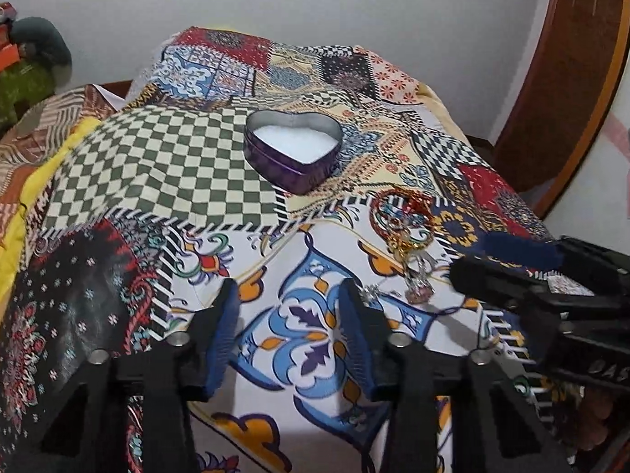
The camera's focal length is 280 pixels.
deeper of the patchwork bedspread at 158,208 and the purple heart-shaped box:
the purple heart-shaped box
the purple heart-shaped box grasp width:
9.0 cm
